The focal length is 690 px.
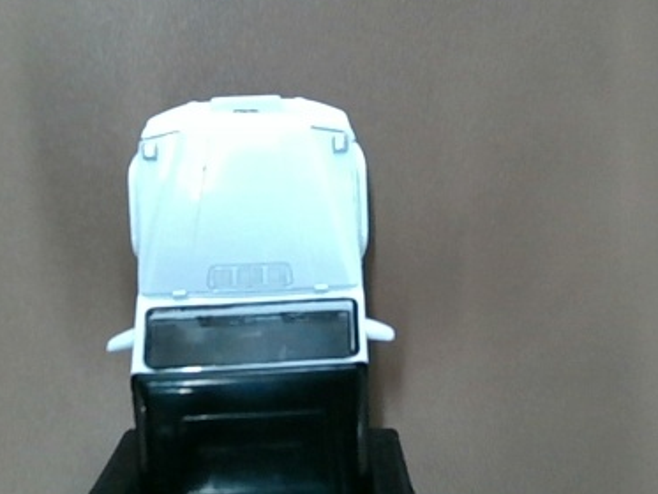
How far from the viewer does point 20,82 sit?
16.0 cm

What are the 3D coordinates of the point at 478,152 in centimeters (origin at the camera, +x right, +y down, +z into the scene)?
(3.7, -2.4, 17.2)

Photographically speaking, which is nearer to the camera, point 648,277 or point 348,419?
point 348,419

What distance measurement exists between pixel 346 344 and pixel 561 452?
8.3 cm

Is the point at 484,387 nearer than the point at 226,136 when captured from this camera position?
No

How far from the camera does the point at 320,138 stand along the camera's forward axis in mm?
145

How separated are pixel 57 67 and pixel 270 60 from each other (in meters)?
0.052

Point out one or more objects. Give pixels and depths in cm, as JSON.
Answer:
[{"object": "jeep", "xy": [247, 240], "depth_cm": 14.1}]

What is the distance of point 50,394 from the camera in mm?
171

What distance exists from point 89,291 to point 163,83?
0.055 meters

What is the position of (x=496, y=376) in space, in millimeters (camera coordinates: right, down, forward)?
(43, 33, 180)

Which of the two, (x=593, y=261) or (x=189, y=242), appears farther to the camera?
(x=593, y=261)

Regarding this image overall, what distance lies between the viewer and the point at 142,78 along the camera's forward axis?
16.2 cm

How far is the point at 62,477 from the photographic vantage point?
0.175 meters

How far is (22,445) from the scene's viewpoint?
6.80 inches

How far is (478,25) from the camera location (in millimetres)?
167

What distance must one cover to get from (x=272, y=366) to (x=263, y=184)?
3.7 cm

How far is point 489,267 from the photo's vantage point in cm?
17.6
